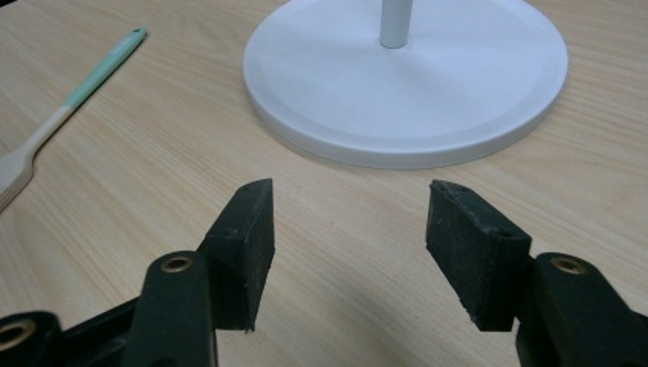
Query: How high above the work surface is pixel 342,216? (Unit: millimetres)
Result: 0mm
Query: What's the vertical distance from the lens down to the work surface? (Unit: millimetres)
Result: 138mm
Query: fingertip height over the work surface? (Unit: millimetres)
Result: 44mm
